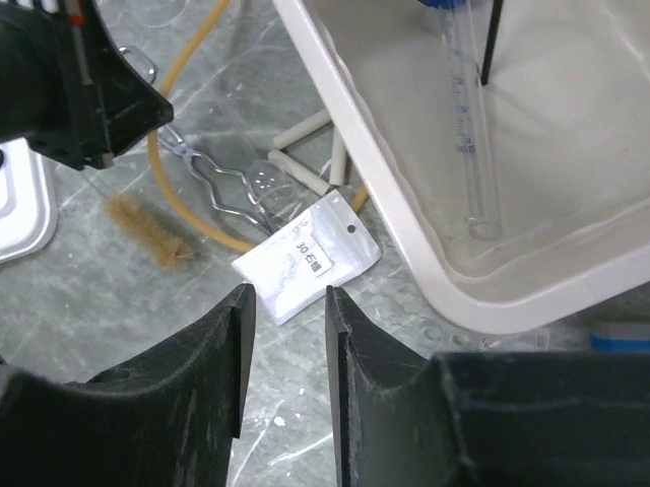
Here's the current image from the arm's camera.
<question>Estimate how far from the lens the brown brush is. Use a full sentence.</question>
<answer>Relative to the camera, the brown brush sits at a depth of 13.6 inches.</answer>
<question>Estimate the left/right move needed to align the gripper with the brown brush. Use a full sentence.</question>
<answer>The left/right displacement of the brown brush relative to the tool tip is 4.0 inches left.</answer>
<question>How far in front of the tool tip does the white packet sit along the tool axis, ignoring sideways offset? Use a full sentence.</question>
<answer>Along the tool axis, the white packet sits beyond the tool tip by 4.4 inches.</answer>
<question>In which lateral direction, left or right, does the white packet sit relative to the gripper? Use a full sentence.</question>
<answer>Compared with the jaws, the white packet is off to the right.</answer>
